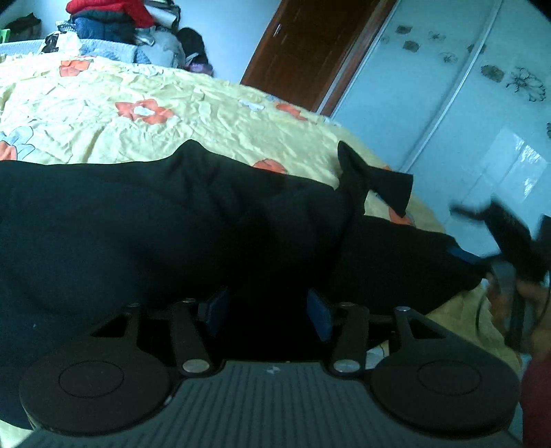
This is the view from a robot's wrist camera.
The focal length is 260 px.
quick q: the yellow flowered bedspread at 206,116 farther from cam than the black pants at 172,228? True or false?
true

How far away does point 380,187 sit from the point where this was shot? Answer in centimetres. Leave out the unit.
43.0

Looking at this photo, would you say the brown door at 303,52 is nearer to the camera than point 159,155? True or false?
false

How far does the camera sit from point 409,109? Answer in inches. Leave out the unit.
36.9

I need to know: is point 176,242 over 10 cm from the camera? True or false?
true

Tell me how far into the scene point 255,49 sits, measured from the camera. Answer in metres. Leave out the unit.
1.938

